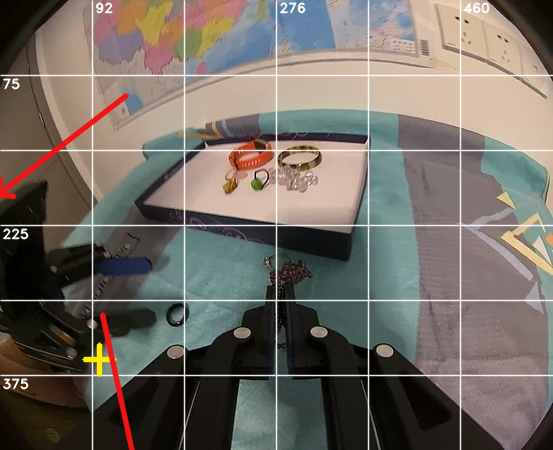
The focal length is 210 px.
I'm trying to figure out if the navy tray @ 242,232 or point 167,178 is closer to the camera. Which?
The navy tray @ 242,232
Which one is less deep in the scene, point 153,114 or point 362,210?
Point 362,210
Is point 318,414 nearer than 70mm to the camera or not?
No
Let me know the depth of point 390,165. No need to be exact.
234mm
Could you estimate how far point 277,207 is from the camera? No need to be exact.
226mm
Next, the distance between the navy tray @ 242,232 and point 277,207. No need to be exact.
53mm
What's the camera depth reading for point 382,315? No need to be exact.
126mm
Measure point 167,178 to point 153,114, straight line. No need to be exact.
342mm
